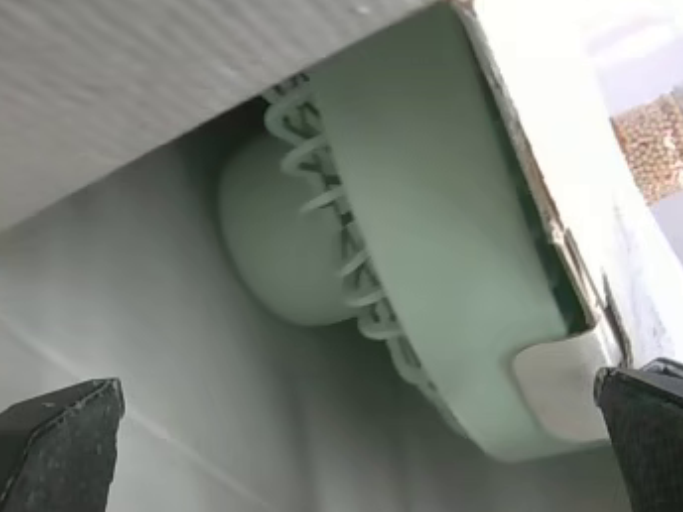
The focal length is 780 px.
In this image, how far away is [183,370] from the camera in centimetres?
16.2

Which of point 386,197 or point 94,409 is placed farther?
point 386,197

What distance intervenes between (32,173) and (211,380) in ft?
0.263

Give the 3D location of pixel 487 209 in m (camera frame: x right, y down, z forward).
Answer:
(0.022, -0.007, 0.122)

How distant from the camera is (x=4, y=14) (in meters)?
0.071

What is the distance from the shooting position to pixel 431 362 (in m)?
0.147

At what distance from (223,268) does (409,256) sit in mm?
80

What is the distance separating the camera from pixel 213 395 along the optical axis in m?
0.169

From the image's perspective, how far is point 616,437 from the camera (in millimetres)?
99

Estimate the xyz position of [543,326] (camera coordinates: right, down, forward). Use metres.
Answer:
(0.033, 0.012, 0.128)

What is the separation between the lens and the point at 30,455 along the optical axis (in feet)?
0.229

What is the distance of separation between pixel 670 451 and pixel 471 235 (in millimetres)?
52

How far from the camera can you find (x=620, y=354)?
129 millimetres

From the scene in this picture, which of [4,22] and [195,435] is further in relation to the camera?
[195,435]

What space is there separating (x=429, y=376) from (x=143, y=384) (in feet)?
0.181

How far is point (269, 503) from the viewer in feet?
0.564

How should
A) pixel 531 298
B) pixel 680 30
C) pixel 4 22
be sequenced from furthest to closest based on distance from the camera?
pixel 680 30 > pixel 531 298 > pixel 4 22

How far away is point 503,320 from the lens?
132 mm

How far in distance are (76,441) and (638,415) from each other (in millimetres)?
64

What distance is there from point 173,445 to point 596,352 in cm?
7.9

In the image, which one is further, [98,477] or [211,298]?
[211,298]

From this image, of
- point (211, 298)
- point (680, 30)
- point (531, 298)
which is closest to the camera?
point (531, 298)

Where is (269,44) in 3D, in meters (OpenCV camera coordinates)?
(-0.007, -0.021, 0.081)
